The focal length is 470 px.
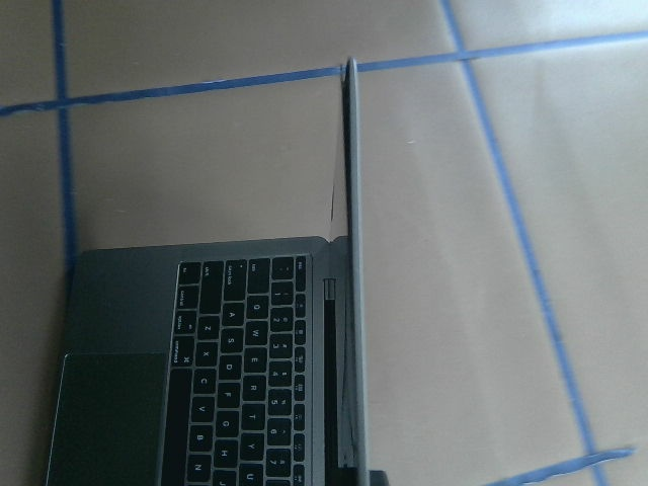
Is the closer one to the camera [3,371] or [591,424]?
[3,371]

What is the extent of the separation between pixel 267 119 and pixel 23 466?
341 millimetres

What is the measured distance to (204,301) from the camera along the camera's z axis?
1.180ft

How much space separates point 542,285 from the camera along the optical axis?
0.422 m

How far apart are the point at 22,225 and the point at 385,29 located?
390 millimetres

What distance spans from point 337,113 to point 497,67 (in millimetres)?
180

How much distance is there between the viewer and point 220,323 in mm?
351

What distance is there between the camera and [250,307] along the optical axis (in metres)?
0.349

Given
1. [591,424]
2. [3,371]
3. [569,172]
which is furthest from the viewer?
[569,172]

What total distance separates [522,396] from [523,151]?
23.1 cm

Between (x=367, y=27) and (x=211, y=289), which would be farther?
(x=367, y=27)

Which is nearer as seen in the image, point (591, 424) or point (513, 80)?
point (591, 424)

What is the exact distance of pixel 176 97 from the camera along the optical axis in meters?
0.443

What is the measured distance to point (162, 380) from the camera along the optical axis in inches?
13.68

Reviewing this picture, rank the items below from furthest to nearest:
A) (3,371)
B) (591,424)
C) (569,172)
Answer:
(569,172) > (591,424) > (3,371)

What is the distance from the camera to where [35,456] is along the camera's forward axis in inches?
13.48

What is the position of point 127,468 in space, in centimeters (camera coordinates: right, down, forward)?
(-13.9, 15.7, 33.1)

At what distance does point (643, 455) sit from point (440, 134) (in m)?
0.328

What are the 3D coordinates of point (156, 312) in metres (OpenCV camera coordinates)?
(-0.130, 0.052, 0.364)

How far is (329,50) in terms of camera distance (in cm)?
47.6

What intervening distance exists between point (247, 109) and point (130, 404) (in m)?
0.274

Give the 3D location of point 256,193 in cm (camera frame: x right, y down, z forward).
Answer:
(-6.1, -4.6, 42.2)

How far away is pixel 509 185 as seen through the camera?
1.473ft
